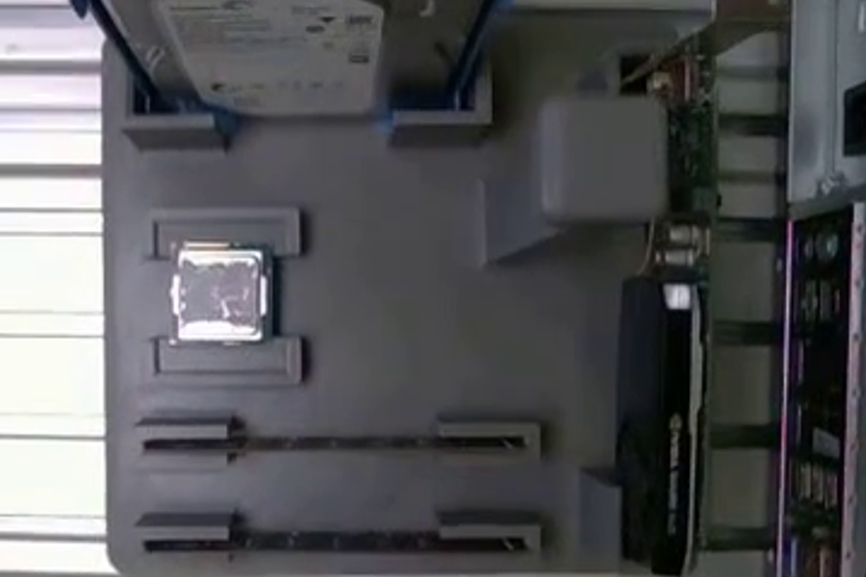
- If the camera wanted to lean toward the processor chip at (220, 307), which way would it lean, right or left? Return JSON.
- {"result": "left"}
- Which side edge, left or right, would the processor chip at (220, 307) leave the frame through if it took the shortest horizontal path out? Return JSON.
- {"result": "left"}
